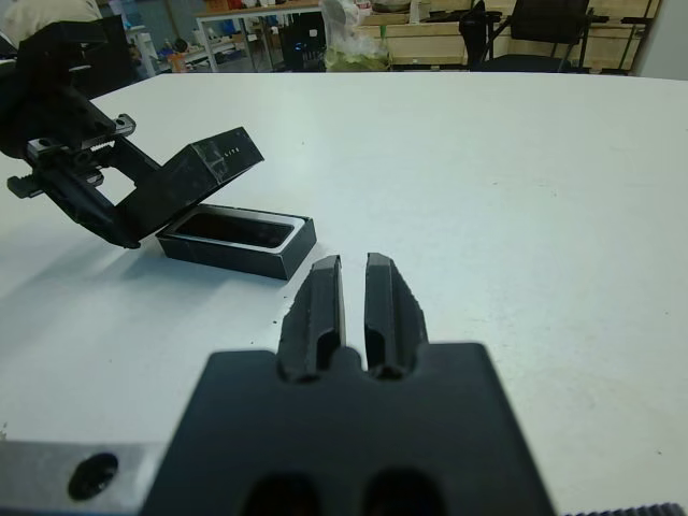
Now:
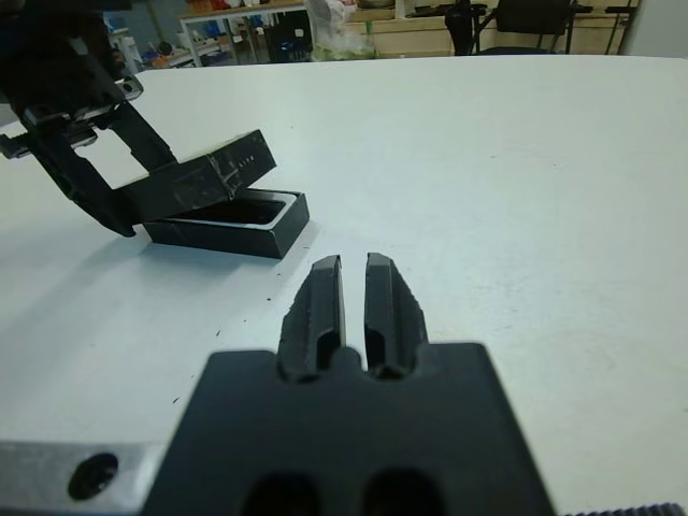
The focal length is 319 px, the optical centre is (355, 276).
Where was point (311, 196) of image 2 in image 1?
[317, 220]
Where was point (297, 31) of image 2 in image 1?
[311, 32]
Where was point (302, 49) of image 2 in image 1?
[316, 50]
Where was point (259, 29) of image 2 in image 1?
[274, 28]
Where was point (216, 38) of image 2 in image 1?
[231, 36]
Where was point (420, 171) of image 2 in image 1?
[424, 195]
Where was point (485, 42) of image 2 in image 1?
[498, 49]
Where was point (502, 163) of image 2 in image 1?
[504, 190]
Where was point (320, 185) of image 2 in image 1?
[327, 205]
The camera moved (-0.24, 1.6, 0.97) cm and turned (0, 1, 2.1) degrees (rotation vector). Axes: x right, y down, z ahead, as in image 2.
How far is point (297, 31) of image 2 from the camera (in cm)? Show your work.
Match in image 1: (311, 32)
Lens distortion: small
Corrected for the turn = (311, 32) rotated by (0, -1, -2.1) degrees = (296, 33)
Shift in y = 33 - 31 = 2 px, too small to triangulate
Depth by eye ≈ 314.5 cm
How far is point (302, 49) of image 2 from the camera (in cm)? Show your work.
Match in image 1: (316, 50)
Lens distortion: small
Corrected for the turn = (316, 50) rotated by (0, -1, -2.1) degrees = (302, 51)
Shift in y = 51 - 49 = 2 px, too small to triangulate
Depth by eye ≈ 322.1 cm
